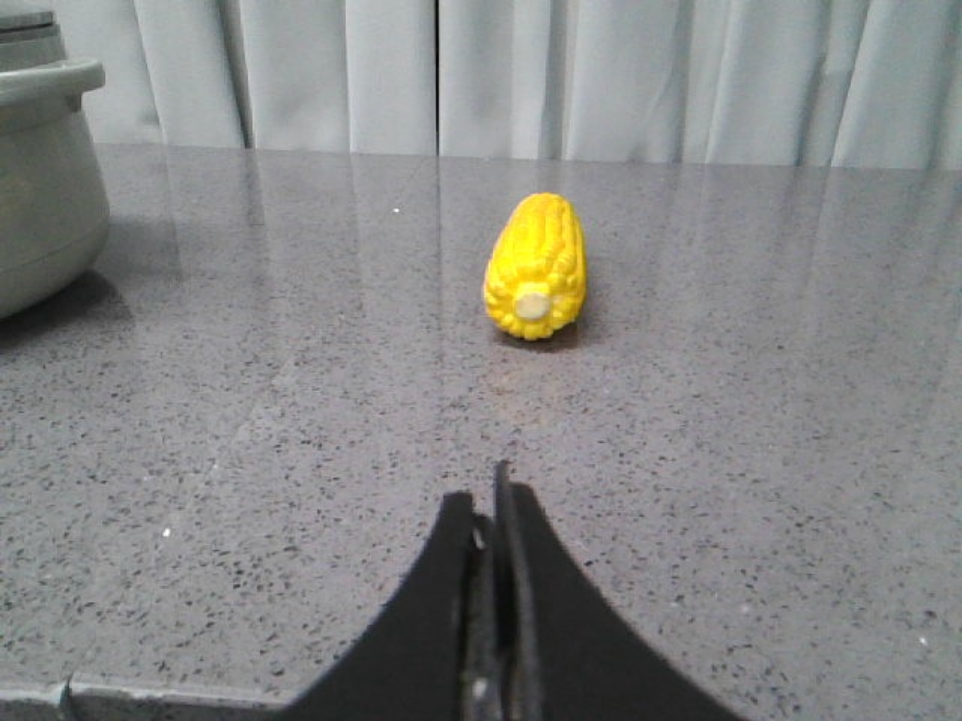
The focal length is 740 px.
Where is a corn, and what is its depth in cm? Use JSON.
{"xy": [535, 278], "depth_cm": 34.5}
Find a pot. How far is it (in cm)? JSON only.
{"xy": [54, 211], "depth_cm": 36.3}
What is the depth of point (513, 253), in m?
0.363
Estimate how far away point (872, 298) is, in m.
0.424
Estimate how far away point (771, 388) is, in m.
0.329
